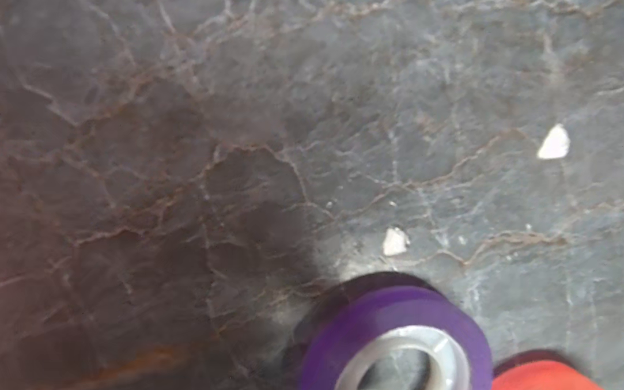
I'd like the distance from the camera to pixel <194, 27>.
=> 3in
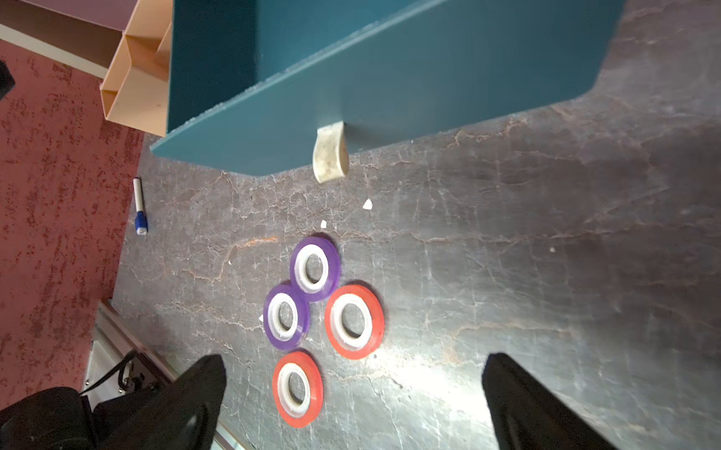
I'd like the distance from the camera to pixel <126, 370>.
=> 16in
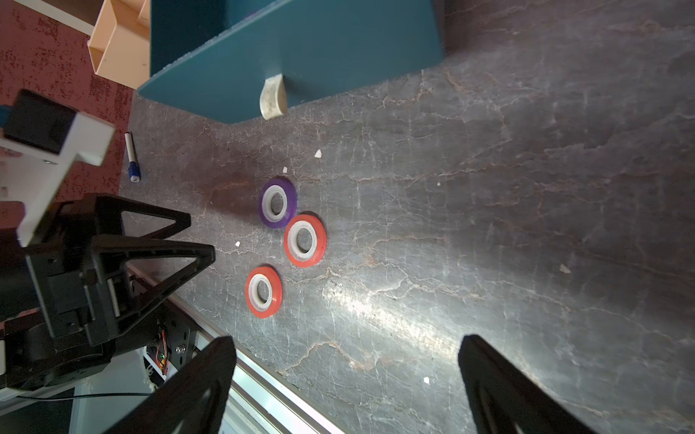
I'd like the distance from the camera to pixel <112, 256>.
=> 6in
